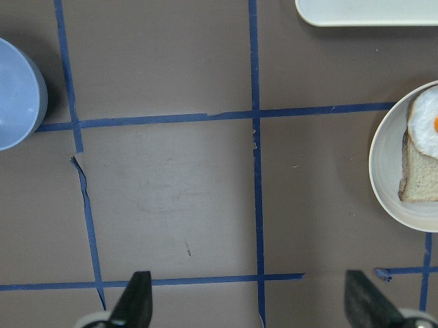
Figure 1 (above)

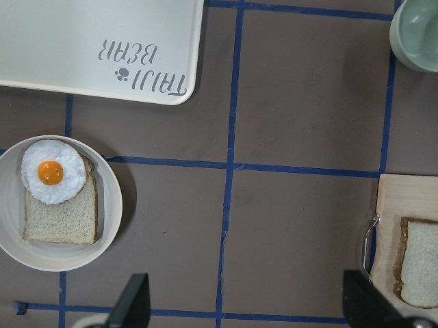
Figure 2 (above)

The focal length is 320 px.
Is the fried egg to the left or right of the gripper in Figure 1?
Right
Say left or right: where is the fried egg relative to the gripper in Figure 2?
Left
